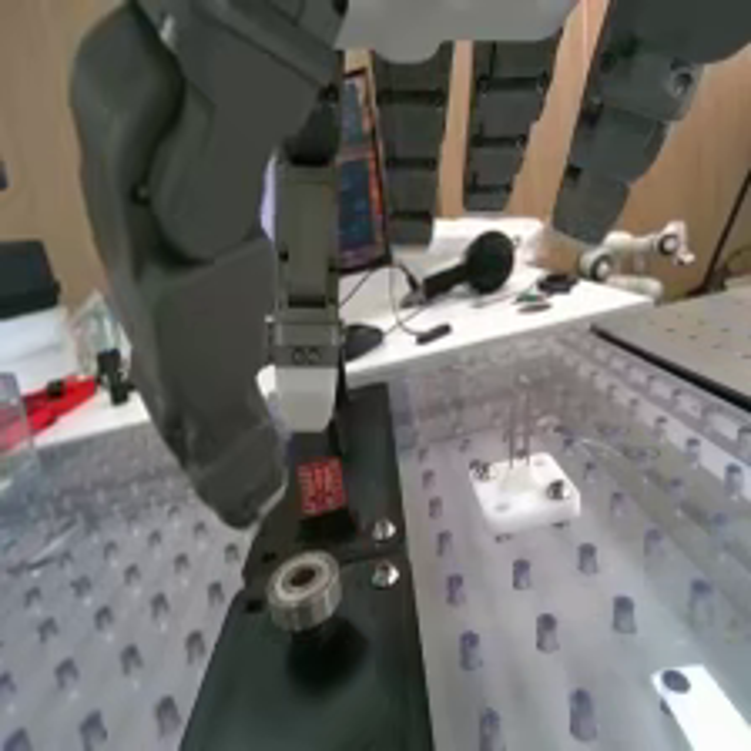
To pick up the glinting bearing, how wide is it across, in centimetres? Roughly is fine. 2
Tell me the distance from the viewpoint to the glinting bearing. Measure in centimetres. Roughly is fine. 14
